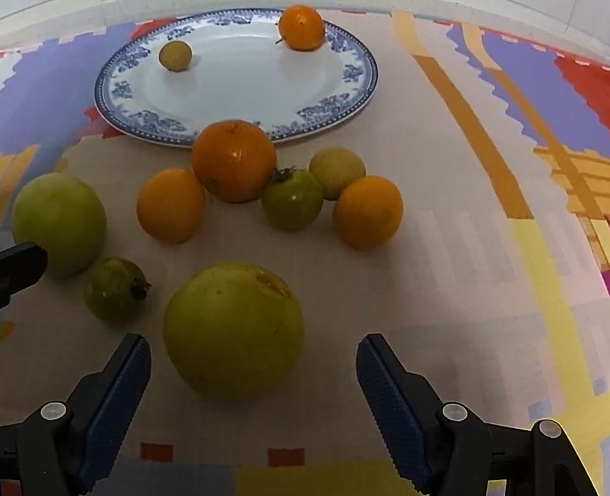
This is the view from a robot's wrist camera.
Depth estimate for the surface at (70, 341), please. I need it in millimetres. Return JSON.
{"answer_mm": 135}
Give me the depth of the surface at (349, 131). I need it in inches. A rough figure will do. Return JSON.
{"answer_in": 9}
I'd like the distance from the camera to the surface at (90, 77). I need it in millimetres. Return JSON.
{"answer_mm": 254}
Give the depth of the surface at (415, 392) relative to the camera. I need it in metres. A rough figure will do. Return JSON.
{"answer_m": 0.09}
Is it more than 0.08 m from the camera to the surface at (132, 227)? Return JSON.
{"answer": true}
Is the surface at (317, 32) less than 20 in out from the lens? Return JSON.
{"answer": true}
